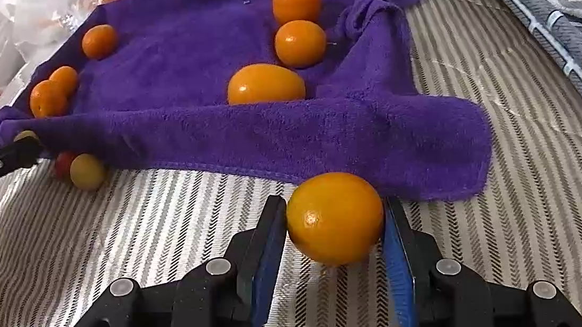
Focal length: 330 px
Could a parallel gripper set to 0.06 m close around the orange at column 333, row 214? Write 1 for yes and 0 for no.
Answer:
1
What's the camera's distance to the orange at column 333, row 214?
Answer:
10.1 cm
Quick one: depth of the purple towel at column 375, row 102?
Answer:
13.3 cm
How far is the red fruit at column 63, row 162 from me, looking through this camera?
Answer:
16.4 cm
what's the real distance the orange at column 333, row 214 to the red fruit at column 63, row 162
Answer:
19.3 cm
